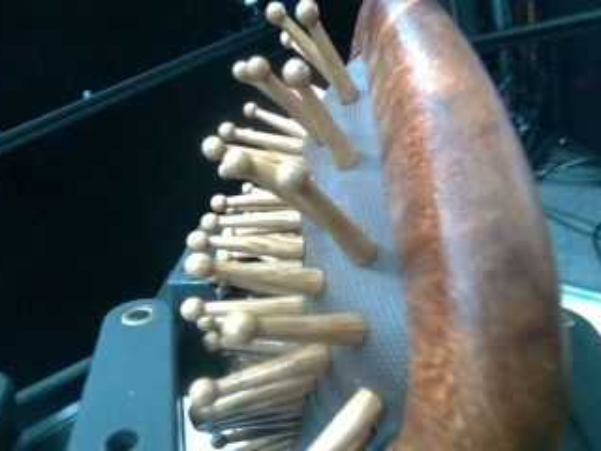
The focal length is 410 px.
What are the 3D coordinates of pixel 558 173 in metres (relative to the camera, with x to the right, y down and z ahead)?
(1.075, -0.216, 1.753)

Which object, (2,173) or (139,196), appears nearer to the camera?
(2,173)

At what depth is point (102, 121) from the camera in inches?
40.55

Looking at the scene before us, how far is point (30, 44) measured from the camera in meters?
0.925

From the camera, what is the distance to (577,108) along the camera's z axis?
5.112ft

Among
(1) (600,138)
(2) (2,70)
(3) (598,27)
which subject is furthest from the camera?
(1) (600,138)

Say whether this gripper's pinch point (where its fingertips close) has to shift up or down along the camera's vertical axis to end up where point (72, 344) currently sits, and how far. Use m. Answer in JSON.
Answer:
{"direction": "down", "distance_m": 0.326}

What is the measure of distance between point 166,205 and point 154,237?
10.0 centimetres

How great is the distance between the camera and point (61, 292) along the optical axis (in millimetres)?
1061

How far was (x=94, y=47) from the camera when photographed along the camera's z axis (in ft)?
3.304

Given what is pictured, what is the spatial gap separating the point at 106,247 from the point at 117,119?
35.1 centimetres

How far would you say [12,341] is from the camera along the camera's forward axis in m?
1.011

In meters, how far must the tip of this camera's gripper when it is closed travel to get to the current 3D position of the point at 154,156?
1.126

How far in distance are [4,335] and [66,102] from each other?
616 millimetres

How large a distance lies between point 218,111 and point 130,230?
0.434 meters

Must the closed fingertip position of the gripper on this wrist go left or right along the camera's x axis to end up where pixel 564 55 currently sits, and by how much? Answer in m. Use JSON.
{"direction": "right", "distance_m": 0.923}

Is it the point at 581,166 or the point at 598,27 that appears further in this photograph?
the point at 581,166

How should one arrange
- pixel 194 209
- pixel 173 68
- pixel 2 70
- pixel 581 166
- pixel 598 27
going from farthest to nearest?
pixel 581 166 > pixel 194 209 > pixel 173 68 > pixel 2 70 > pixel 598 27

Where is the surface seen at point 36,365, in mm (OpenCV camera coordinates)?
(-710, 377, 1055)

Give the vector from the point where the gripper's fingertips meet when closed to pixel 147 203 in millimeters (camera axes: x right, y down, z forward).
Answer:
(-445, -69, 1043)

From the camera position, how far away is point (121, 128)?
1064mm

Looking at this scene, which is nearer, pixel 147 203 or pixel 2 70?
pixel 2 70

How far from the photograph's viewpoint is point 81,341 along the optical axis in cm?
111.3

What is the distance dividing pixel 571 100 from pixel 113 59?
1.587m

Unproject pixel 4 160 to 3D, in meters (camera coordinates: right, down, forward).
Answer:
(-0.697, -0.153, 0.920)

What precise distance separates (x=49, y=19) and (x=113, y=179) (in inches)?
15.97

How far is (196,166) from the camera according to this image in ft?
4.006
